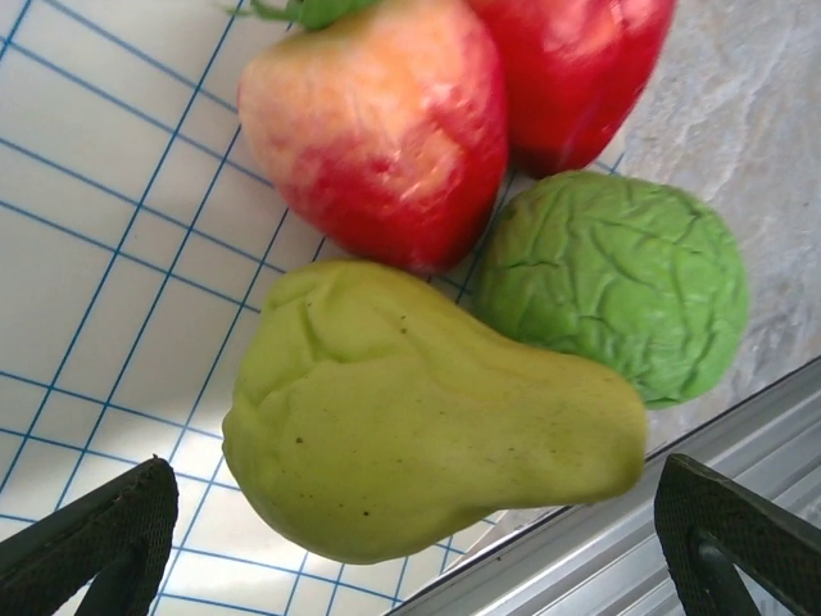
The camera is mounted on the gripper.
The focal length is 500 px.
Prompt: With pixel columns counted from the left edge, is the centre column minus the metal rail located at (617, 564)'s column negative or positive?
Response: Negative

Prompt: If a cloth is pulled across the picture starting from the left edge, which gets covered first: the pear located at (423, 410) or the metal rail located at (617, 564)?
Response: The pear

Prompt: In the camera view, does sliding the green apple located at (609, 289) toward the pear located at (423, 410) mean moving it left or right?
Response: Left

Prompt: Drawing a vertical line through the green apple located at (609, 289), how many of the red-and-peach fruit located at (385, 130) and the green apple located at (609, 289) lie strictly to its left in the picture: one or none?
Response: One

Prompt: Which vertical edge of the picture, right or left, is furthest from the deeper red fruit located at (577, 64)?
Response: Left

